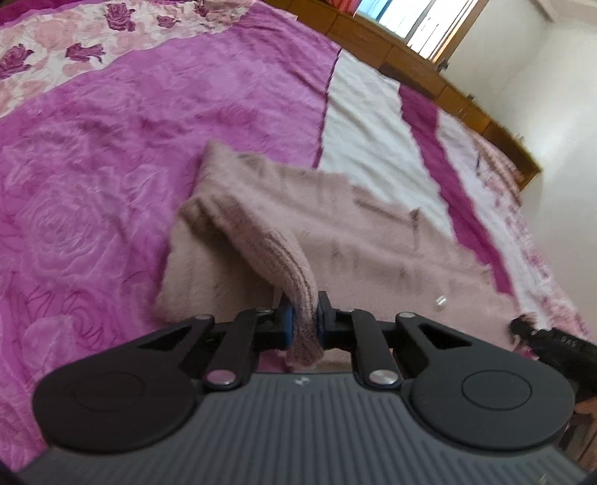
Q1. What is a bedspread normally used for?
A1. It is used to cover a bed.

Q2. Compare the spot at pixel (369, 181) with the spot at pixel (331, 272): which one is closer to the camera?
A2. Going with the spot at pixel (331, 272).

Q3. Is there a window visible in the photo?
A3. Yes, part of a window can be seen near the top.

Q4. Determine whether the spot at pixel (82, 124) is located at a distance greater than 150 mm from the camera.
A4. yes

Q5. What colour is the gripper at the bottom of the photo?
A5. Black and dark grey.

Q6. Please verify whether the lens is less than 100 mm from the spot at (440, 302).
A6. no

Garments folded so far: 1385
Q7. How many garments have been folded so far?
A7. So far, 1385 garments have been folded.

